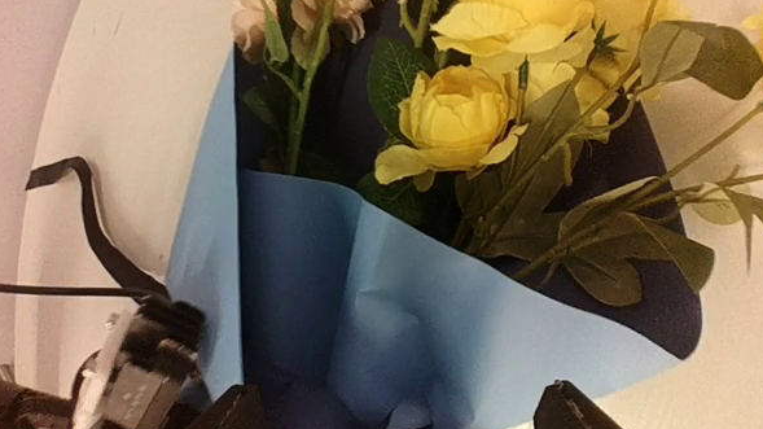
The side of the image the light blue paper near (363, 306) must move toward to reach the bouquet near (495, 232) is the right.
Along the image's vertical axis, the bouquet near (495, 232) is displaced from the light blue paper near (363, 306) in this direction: up.
